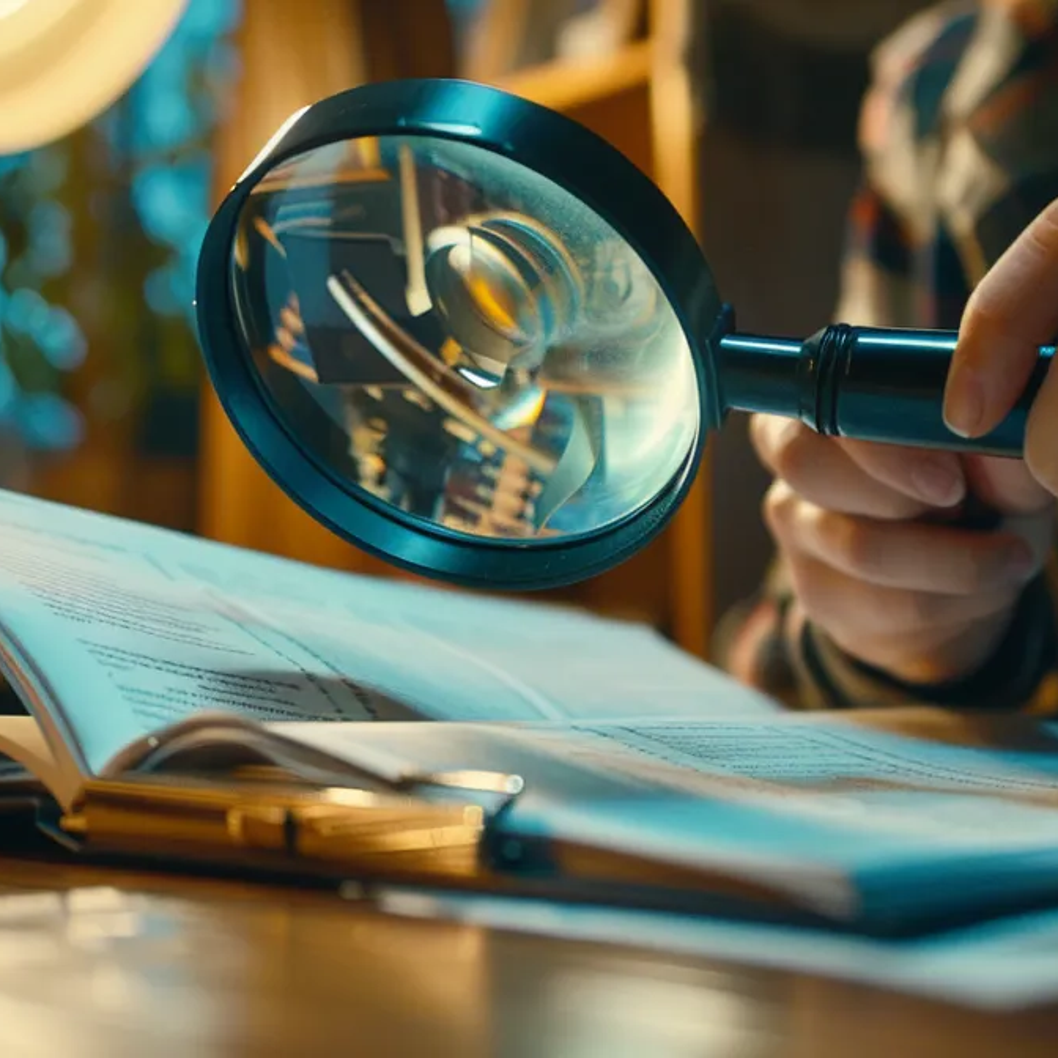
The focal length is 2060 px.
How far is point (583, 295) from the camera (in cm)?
45.9
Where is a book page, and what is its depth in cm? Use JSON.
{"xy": [244, 624], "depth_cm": 49.6}
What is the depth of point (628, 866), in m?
0.31
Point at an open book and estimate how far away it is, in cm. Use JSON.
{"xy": [504, 743], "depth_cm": 39.2}
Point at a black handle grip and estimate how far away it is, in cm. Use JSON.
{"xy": [865, 384], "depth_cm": 44.0}
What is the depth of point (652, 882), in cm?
31.1
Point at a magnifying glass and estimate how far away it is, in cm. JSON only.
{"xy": [501, 342], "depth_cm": 47.1}
